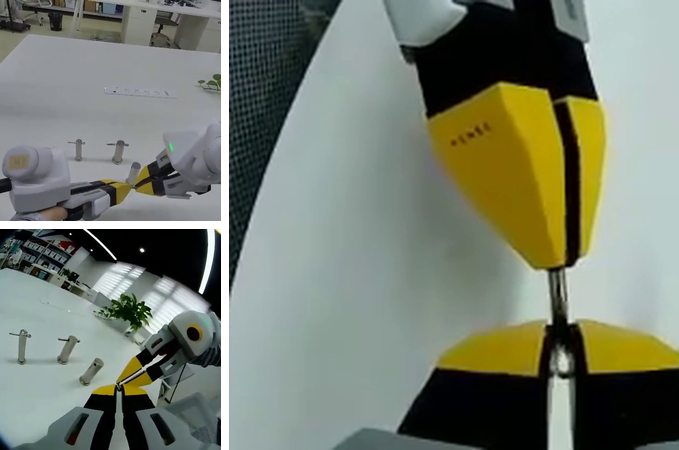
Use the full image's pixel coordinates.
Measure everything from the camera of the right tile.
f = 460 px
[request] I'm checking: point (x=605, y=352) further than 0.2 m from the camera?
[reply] no
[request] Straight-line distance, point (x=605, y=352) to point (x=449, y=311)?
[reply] A straight line from point (x=605, y=352) to point (x=449, y=311) would be 0.107 m long.
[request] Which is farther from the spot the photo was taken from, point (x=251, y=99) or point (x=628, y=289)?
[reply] Looking at point (x=251, y=99) and point (x=628, y=289), the one further back is point (x=251, y=99).
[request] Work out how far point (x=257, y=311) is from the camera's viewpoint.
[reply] Point (x=257, y=311) has a depth from the camera of 0.196 m.
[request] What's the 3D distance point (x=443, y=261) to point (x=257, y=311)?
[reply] The actual distance between point (x=443, y=261) and point (x=257, y=311) is close to 0.090 m.
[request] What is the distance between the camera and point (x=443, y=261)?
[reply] The depth of point (x=443, y=261) is 0.206 m.
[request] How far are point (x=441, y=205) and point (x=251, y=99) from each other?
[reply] Taking depth into account, point (x=441, y=205) and point (x=251, y=99) are 0.132 m apart.
